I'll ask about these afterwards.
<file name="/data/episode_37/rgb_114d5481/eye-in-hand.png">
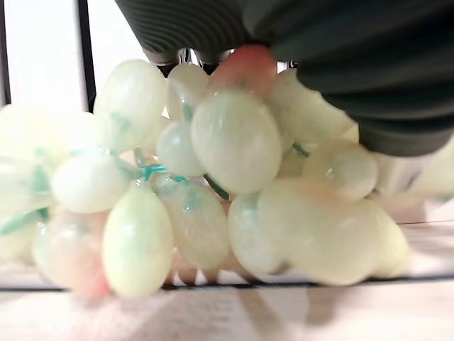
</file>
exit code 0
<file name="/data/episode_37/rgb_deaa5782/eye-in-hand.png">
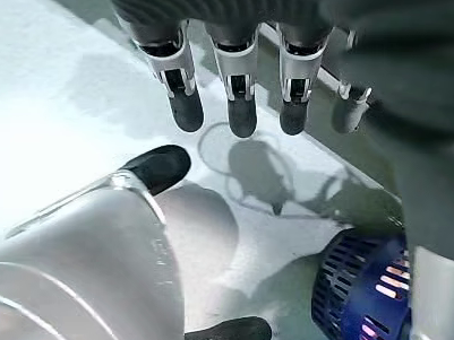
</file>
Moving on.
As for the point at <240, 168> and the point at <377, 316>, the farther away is the point at <240, 168>.
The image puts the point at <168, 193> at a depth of 63.4 centimetres.
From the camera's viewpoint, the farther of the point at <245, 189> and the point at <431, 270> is the point at <245, 189>.
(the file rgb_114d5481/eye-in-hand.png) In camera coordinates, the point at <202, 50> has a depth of 7.9 centimetres.
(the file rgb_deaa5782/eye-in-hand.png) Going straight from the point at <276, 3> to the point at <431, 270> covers 6.2 centimetres.
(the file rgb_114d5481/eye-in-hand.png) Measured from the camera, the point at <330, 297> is 7.1 centimetres away.
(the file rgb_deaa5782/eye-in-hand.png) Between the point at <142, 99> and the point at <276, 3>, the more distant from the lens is the point at <142, 99>.
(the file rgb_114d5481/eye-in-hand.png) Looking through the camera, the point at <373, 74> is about 4.6 centimetres away.
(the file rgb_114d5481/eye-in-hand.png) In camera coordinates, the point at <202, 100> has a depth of 8.0 centimetres.
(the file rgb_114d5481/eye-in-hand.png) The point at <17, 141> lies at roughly 7.8 centimetres from the camera.
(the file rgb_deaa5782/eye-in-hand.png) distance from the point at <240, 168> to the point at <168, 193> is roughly 13.7 centimetres
